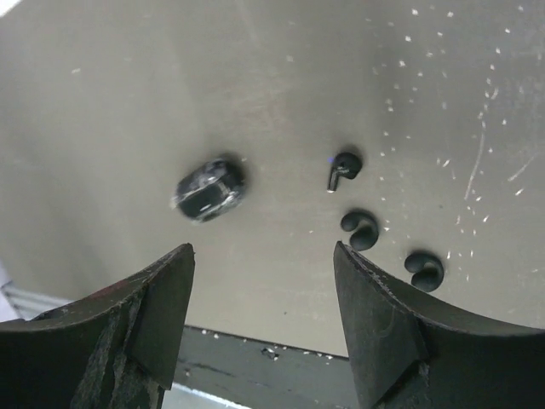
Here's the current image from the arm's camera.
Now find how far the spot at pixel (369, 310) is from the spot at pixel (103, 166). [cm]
30.2 cm

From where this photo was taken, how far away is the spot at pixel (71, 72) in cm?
28.2 cm

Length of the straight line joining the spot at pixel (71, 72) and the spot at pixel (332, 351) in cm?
33.5 cm

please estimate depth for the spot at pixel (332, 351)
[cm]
30.2 cm

